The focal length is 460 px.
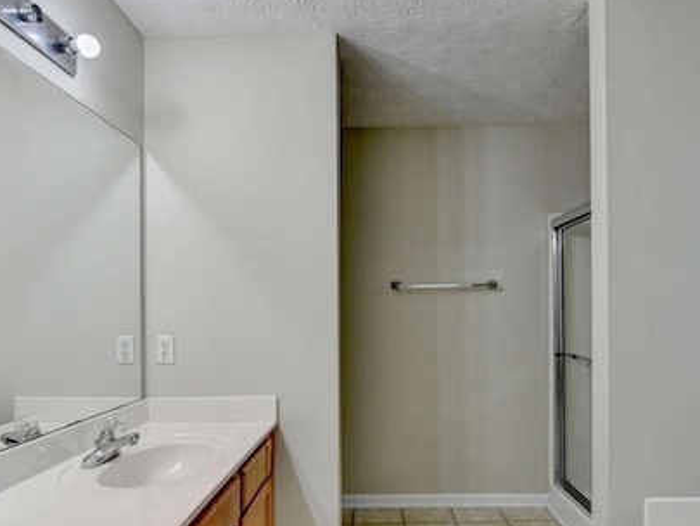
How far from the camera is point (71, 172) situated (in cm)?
173

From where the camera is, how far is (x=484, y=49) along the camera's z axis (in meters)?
2.18

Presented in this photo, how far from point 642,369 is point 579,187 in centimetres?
176

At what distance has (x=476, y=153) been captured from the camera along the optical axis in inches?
120

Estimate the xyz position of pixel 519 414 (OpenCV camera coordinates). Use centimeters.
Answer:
(112, 100, 284)

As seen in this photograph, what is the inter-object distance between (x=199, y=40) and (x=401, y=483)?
269 cm

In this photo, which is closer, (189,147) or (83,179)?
(83,179)

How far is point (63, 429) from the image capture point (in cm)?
155

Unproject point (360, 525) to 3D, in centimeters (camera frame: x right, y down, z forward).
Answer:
(7, 158, 263)

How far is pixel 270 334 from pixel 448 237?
4.90 feet

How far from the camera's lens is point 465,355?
9.57 ft

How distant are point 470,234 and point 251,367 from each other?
1.70 m

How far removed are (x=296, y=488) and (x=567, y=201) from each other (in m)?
2.40

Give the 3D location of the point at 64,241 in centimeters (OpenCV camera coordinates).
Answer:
(-96, -6, 169)

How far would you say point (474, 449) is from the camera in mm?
2855

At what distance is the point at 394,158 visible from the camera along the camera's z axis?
3.09m

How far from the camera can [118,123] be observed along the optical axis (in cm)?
198

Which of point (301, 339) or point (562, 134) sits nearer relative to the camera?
point (301, 339)

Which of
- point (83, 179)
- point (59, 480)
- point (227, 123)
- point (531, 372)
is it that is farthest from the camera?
point (531, 372)

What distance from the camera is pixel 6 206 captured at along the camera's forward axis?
1.42 metres

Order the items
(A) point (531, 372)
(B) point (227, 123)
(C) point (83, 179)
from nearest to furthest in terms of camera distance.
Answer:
(C) point (83, 179) < (B) point (227, 123) < (A) point (531, 372)

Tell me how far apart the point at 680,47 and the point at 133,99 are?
213 cm
